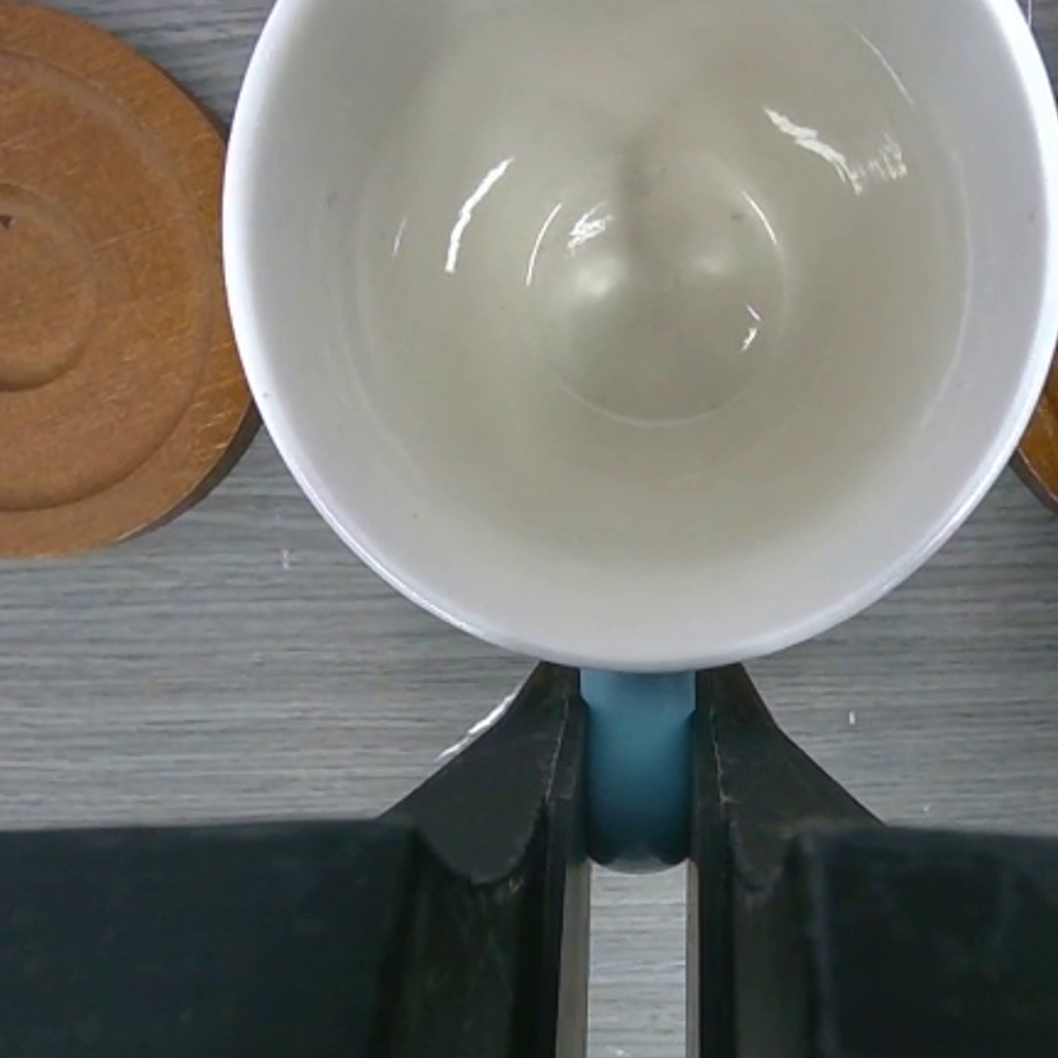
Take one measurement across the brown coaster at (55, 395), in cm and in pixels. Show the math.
Physical span ≈ 10.5 cm
Edges: (58, 13), (58, 554)
Span in pixels = 554 - 13 = 541 px
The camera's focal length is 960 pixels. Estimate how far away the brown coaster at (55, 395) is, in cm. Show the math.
Distance from the camera = focal length × physical span / span in pixels = 960 × 10.5 / 541 = 18.6 cm
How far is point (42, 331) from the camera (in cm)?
19.6
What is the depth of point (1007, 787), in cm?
21.7
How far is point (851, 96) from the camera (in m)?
0.106
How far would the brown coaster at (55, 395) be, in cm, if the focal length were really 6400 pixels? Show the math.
Distance from the camera = focal length × physical span / span in pixels = 6400 × 10.5 / 541 = 124.2 cm
